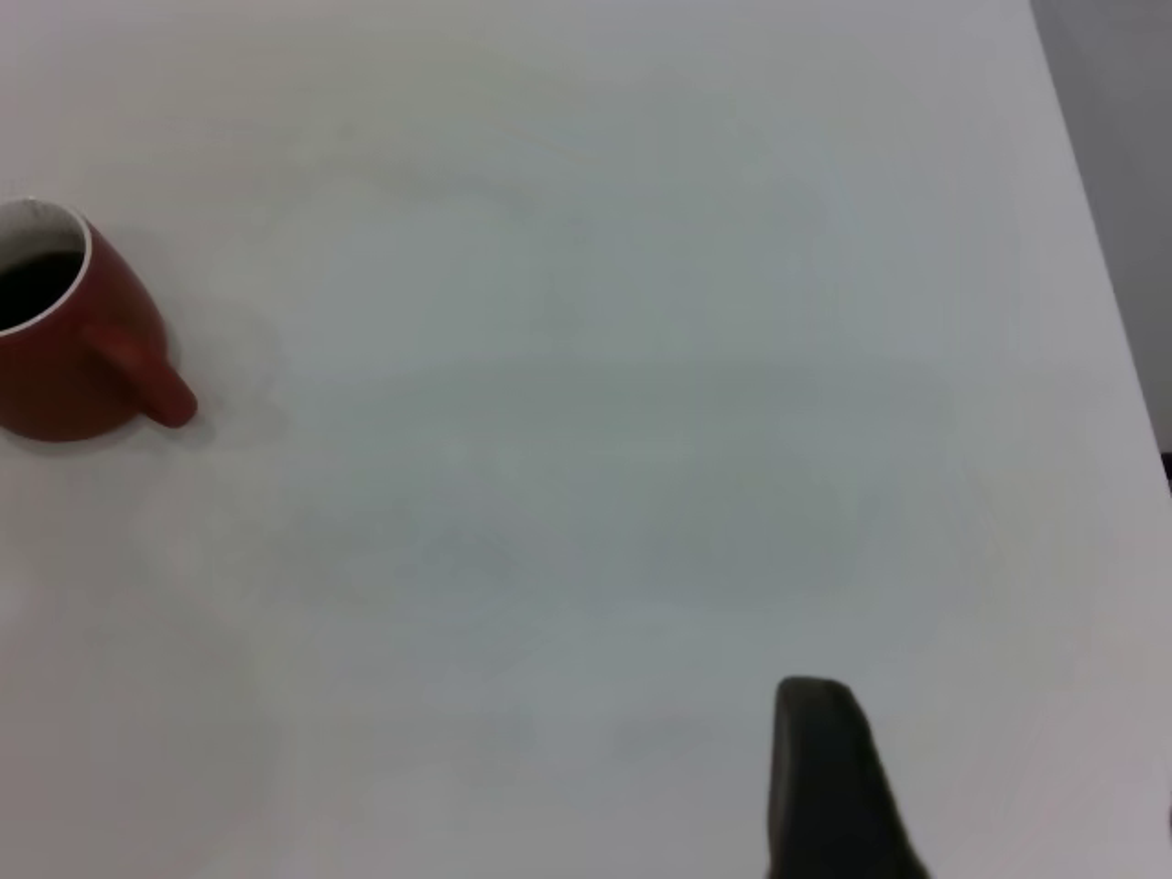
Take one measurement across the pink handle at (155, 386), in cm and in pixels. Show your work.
Actual size ≈ 6.1 cm
Edge pixels: (103, 324), (186, 422)
Size in the image = √((186 − 103)² + (422 − 324)²) = 128 px
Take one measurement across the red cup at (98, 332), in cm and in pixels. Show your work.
Actual size ≈ 9.7 cm
Edge pixels: (98, 235), (98, 434)
Size in the image = 434 − 235 = 199 px
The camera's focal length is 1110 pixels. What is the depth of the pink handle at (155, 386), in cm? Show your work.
Distance from the camera = focal length × actual size / size in the image = 1110 × 6.1 / 128 = 52.9 cm
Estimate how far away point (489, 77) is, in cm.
66.0
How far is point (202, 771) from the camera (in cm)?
46.4
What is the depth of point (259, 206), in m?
0.612
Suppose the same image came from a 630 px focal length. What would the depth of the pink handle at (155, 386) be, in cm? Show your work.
Distance from the camera = focal length × actual size / size in the image = 630 × 6.1 / 128 = 30.0 cm
